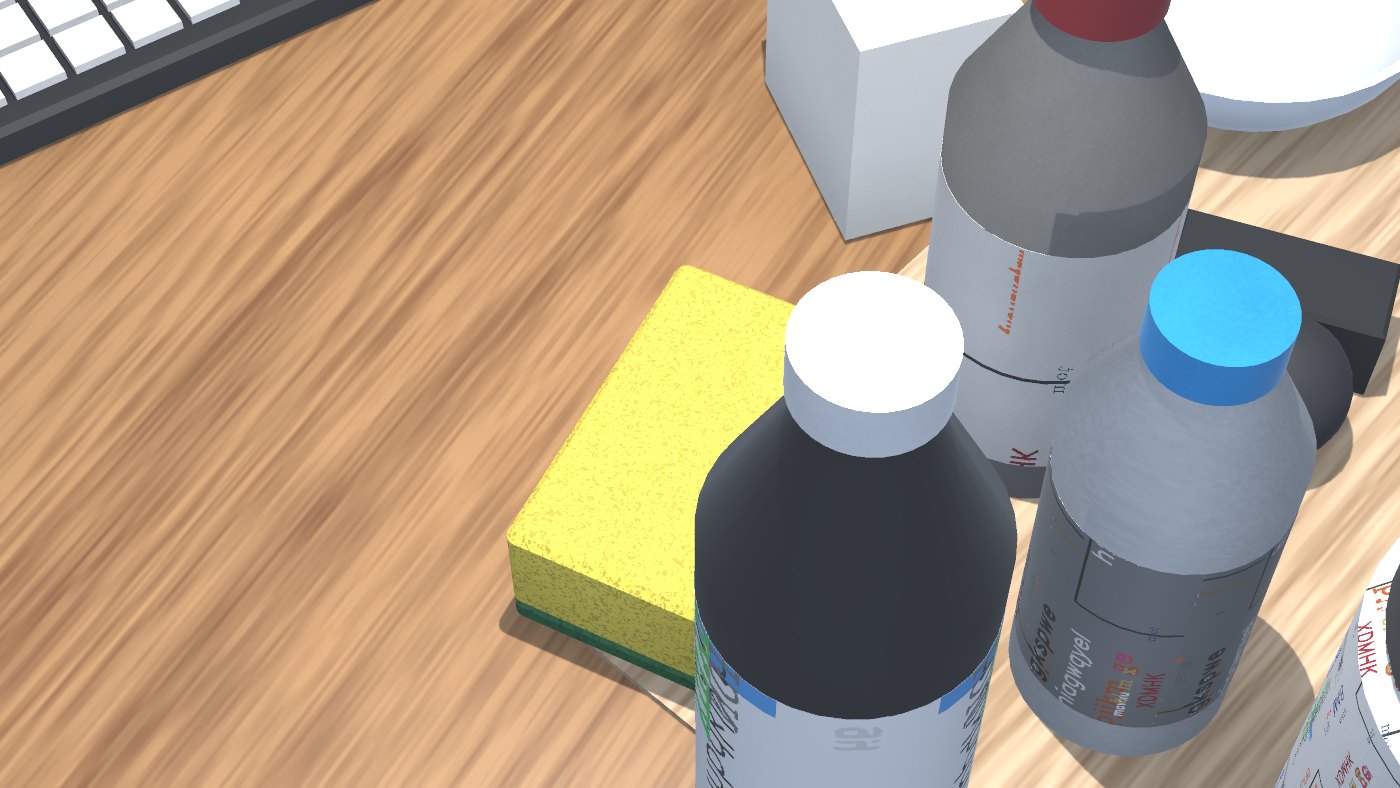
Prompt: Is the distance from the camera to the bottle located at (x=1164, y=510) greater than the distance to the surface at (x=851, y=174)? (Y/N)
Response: N

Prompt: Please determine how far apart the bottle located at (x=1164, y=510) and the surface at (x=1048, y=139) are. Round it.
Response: It's about 3 inches.

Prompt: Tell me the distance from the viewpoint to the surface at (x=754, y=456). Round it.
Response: That's 16 inches.

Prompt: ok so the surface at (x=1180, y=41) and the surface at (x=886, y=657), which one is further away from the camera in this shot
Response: The farther one is the surface at (x=1180, y=41).

